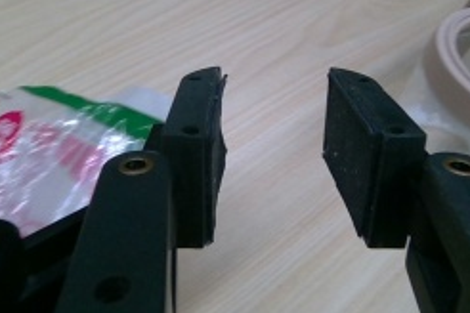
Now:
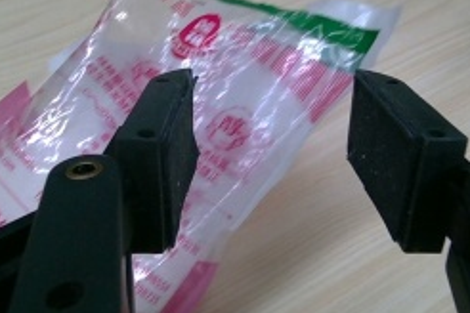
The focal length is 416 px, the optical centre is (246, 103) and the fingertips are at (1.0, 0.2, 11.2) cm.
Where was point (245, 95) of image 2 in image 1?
[45, 205]
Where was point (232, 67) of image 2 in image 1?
[32, 174]
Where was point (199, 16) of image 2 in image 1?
[1, 114]
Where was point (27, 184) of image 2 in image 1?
out of view
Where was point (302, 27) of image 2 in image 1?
[107, 122]
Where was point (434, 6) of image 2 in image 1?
[283, 54]
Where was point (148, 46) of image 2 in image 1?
out of view
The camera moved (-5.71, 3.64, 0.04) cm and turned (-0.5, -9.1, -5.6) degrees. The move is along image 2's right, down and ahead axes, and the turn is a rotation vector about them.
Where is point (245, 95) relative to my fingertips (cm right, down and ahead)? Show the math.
In image 1: (45, 205)
Lens distortion: small
Corrected for the turn = (45, 205) rotated by (0.5, 9.1, 5.6) degrees = (113, 179)
Shift in x = 113 − 245 = -132 px
Pixels from centre = 113 − 246 = -133 px
Depth = (focal length × move right − pixels from centre × move ahead) ÷ shift = (416 × (-5.71) − (-133) × 0.04) ÷ (-132) = (-2375.36 − (-5.32)) ÷ (-132) = -2370.04 ÷ (-132) = 18.0 cm
Right of the camera = (x − centre x) × depth ÷ focal length = (245 − 246) × 18.0 ÷ 416 = 0.0 cm
Down from the camera = (y − centre y) × depth ÷ focal length = (95 − 103) × 18.0 ÷ 416 = -0.3 cm
From the fingertips = (right, down, depth) − fingertips = (0.0, -0.3, 18.0) − (1.0, 0.2, 11.2) = (-1.0, -0.5, 6.8) cm
Between the fingers? no
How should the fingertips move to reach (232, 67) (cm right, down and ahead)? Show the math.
In image 1: (32, 174)
Lens distortion: small
Corrected for the turn = (32, 174) rotated by (0.5, 9.1, 5.6) degrees = (105, 149)
Shift in x = 105 − 232 = -127 px
Pixels from centre = 105 − 246 = -141 px
Depth = (focal length × move right − pixels from centre × move ahead) ÷ shift = (416 × (-5.71) − (-141) × 0.04) ÷ (-127) = (-2375.36 − (-5.64)) ÷ (-127) = -2369.72 ÷ (-127) = 18.7 cm
Right of the camera = (x − centre x) × depth ÷ focal length = (232 − 246) × 18.7 ÷ 416 = -0.6 cm
Down from the camera = (y − centre y) × depth ÷ focal length = (67 − 103) × 18.7 ÷ 416 = -1.6 cm
From the fingertips = (right, down, depth) − fingertips = (-0.6, -1.6, 18.7) − (1.0, 0.2, 11.2) = (-1.6, -1.8, 7.5) cm
Between the fingers? no
